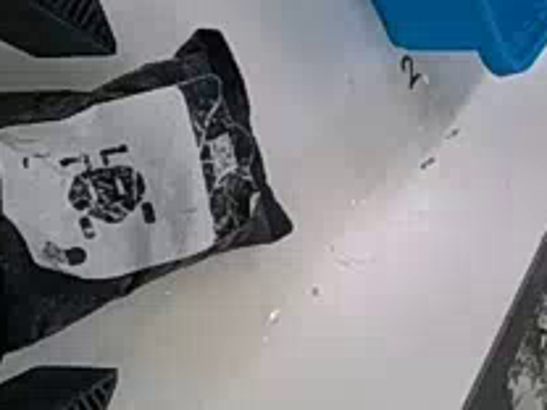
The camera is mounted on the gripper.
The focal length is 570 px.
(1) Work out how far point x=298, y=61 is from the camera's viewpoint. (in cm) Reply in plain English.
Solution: The range from the camera to point x=298, y=61 is 29 centimetres.
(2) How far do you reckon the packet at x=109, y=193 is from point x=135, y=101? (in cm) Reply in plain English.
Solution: A string stretched from the packet at x=109, y=193 to point x=135, y=101 would measure 3 centimetres.
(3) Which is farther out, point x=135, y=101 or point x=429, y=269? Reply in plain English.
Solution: When point x=135, y=101 and point x=429, y=269 are compared by camera distance, the farther is point x=429, y=269.
